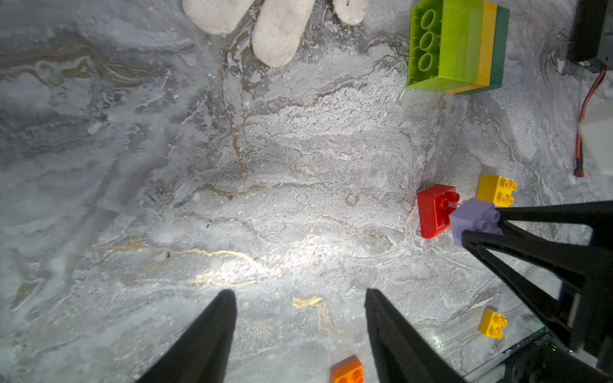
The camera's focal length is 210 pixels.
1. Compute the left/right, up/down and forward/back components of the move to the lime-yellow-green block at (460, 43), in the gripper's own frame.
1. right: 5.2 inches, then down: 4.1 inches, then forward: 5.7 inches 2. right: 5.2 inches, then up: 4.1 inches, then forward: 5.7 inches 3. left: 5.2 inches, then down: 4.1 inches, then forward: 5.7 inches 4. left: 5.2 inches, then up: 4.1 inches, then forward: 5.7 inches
2
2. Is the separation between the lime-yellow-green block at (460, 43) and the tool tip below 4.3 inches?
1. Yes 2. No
2
